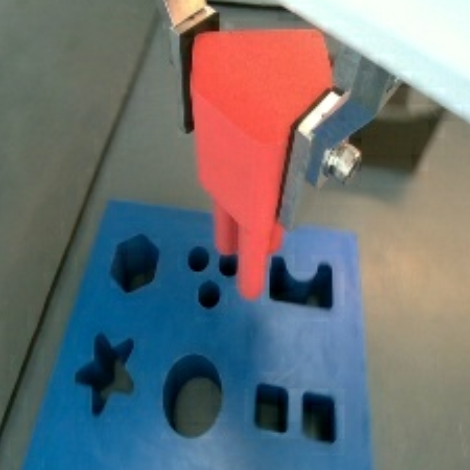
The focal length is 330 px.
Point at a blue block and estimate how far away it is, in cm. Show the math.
Position in the image: (155, 301)
Edges: (63, 345), (364, 345)
Apparent size = 364 - 63 = 301 px
Real size ~ 23.2 cm
Depth = focal length * real size / apparent size = 330 * 23.2 / 301 = 25.4 cm
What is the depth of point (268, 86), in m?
0.13
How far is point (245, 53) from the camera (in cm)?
14.1
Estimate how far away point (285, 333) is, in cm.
25.3
